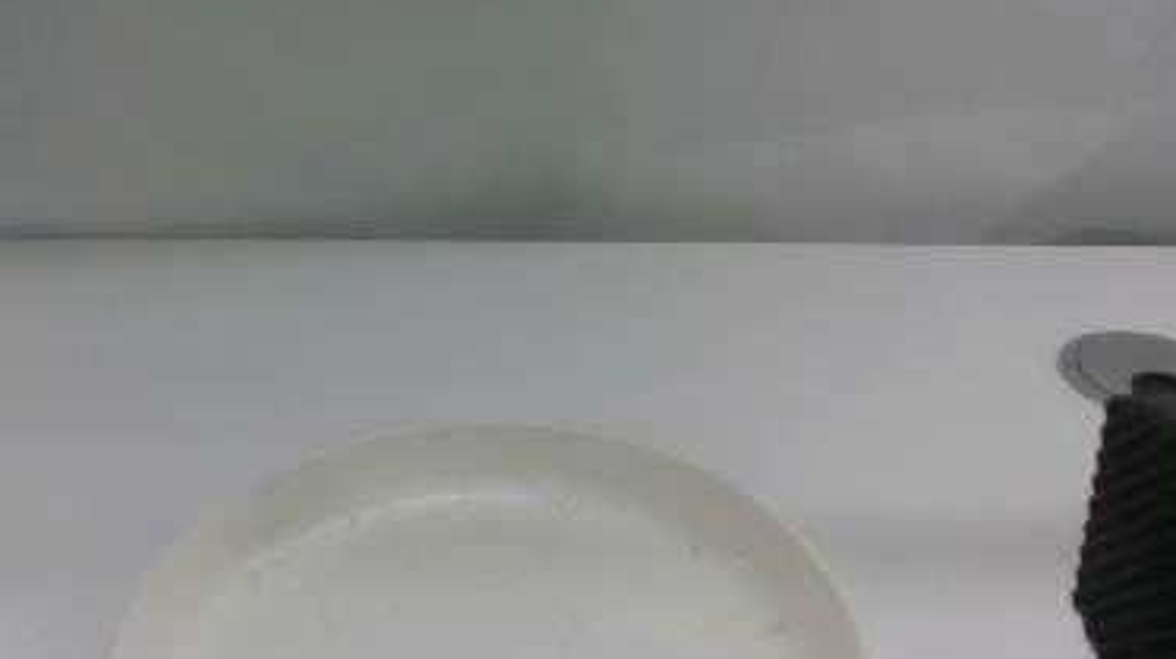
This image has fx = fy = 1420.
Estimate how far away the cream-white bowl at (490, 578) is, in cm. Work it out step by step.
Real size ≈ 17.5 cm
Edges: (165, 561), (818, 561)
Size in the image = 818 − 165 = 653 px
Depth = focal length × real size ÷ size in the image = 1420 × 17.5 ÷ 653 = 38.1 cm
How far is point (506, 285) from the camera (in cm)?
57.3
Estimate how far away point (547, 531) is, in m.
0.416
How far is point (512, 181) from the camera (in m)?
0.624
